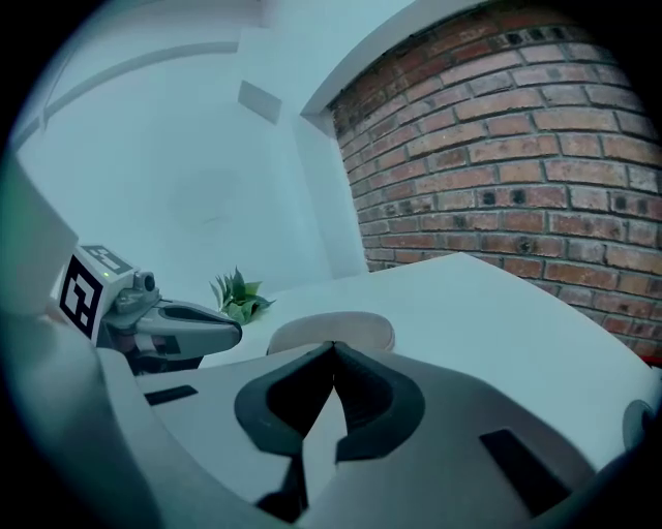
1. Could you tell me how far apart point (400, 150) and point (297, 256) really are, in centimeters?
59.6 centimeters
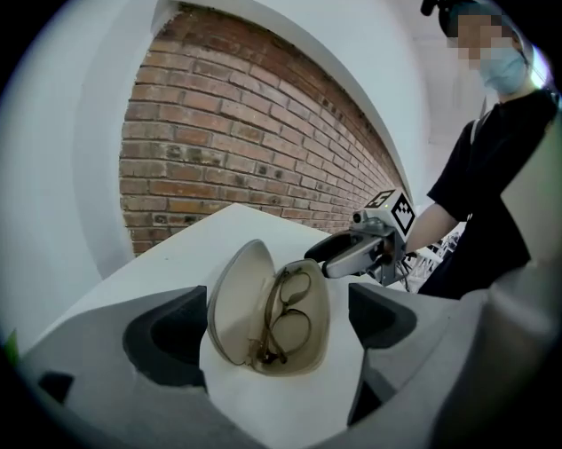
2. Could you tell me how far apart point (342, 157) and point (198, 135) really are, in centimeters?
74.9 centimeters
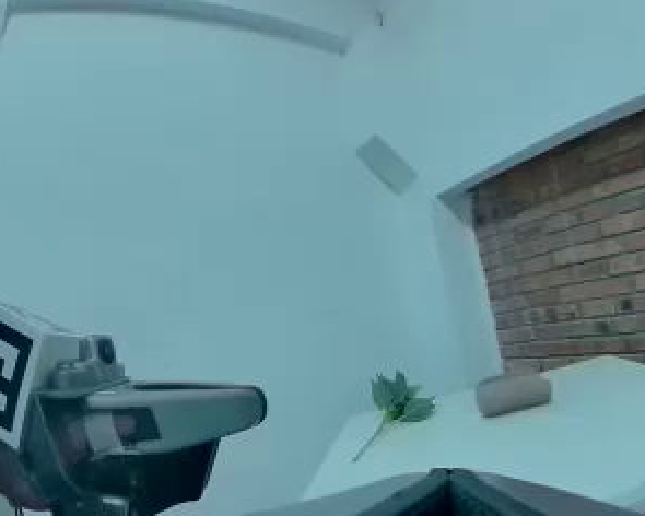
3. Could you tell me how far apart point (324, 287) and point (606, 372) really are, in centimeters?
85.8 centimeters
